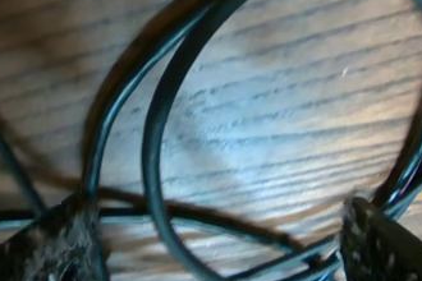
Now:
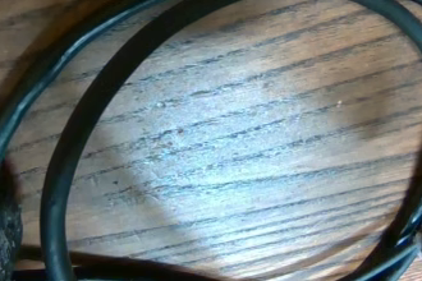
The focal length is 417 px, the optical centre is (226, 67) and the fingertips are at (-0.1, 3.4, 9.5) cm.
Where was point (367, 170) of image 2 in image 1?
[366, 132]
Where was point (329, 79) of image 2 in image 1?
[337, 50]
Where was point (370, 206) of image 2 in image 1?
[366, 164]
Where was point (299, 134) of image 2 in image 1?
[310, 98]
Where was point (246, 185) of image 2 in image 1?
[263, 142]
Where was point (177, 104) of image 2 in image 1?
[211, 68]
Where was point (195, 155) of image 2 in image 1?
[223, 113]
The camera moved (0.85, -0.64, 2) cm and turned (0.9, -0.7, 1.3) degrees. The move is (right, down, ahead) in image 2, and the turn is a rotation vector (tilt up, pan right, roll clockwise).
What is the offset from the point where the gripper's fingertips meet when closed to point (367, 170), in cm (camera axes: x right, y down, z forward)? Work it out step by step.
In image 1: (366, 132)
Lens distortion: small
With the camera's turn undone = (366, 132) rotated by (-0.9, 0.7, -1.3) degrees = (374, 136)
Shift in y = 136 - 170 = -34 px
Pixels from centre = 136 - 67 = 69 px
Depth = (focal length * move down - pixels from centre * move ahead) / shift = (417 * (-0.64) - 69 * 2) / (-34) = (-266.88 - 138) / (-34) = -404.88 / (-34) = 11.9 cm
Right of the camera = (x - centre x) * depth / focal length = (367 - 226) * 11.9 / 417 = 4.0 cm
Down from the camera = (y - centre y) * depth / focal length = (170 - 67) * 11.9 / 417 = 2.9 cm
Offset = (right, down, depth) - fingertips = (4.0, 2.9, 11.9) - (-0.1, 3.4, 9.5) = (4.1, -0.5, 2.4) cm
Between the fingers? no
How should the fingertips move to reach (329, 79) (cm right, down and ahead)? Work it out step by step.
In image 1: (337, 50)
Lens distortion: small
With the camera's turn undone = (337, 50) rotated by (-0.9, 0.7, -1.3) degrees = (342, 54)
Shift in y = 54 - 79 = -25 px
Pixels from centre = 54 - 67 = -13 px
Depth = (focal length * move down - pixels from centre * move ahead) / shift = (417 * (-0.64) - (-13) * 2) / (-25) = (-266.88 - (-26)) / (-25) = -240.88 / (-25) = 9.6 cm
Right of the camera = (x - centre x) * depth / focal length = (329 - 226) * 9.6 / 417 = 2.4 cm
Down from the camera = (y - centre y) * depth / focal length = (79 - 67) * 9.6 / 417 = 0.3 cm
Offset = (right, down, depth) - fingertips = (2.4, 0.3, 9.6) - (-0.1, 3.4, 9.5) = (2.5, -3.1, 0.1) cm
Between the fingers? no
